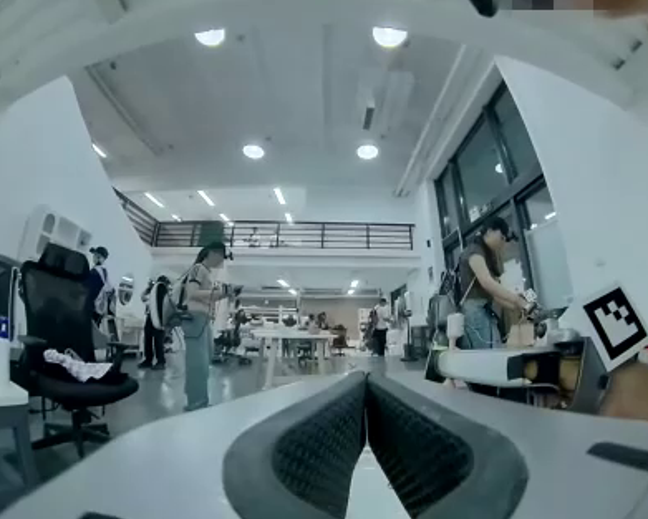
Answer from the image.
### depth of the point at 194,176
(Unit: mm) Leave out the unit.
7572

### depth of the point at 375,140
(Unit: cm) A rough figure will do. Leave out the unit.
595

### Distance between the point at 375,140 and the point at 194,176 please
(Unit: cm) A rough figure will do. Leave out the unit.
574

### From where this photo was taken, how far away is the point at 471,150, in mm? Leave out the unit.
4287

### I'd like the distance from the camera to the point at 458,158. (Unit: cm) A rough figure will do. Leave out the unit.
483

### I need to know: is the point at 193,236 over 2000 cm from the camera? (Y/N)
N.

